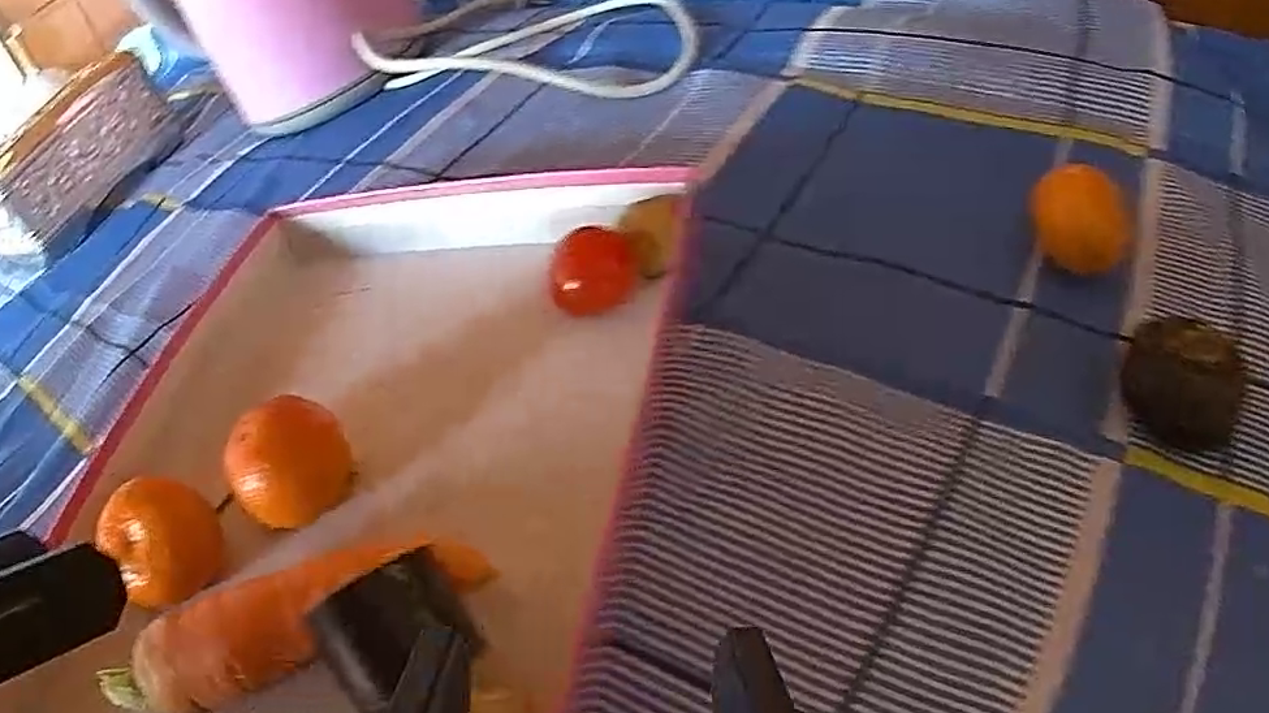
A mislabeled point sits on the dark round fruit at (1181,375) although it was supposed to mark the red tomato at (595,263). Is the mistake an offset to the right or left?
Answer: Right.
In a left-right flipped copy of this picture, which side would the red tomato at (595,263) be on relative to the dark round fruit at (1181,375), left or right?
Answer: Right.
